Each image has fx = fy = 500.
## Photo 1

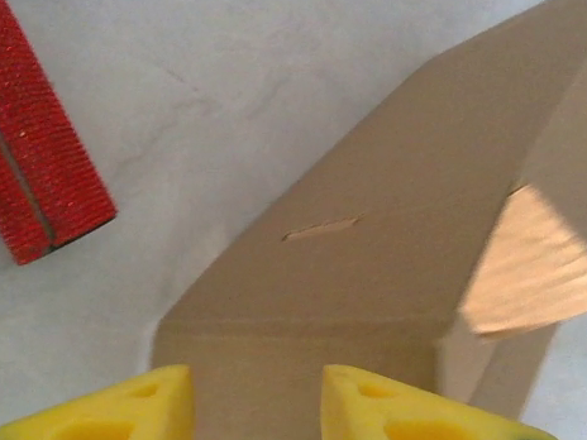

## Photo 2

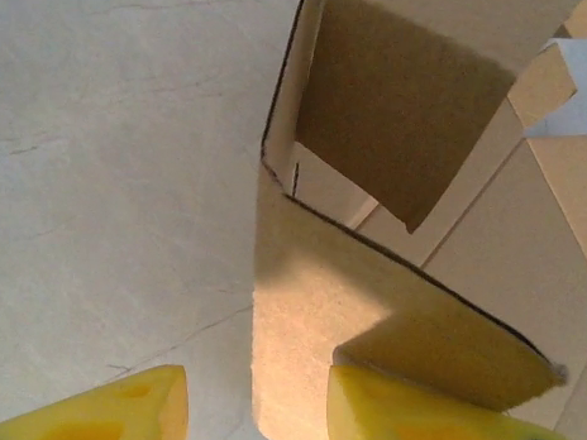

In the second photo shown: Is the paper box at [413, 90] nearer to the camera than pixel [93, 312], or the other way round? paper box at [413, 90]
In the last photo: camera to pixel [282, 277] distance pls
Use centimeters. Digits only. 8.5
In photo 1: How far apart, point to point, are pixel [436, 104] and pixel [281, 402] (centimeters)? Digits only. 15.9
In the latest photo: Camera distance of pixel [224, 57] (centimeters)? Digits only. 19.4
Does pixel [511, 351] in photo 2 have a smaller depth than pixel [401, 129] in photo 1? Yes.
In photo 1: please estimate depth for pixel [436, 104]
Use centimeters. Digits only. 23.1
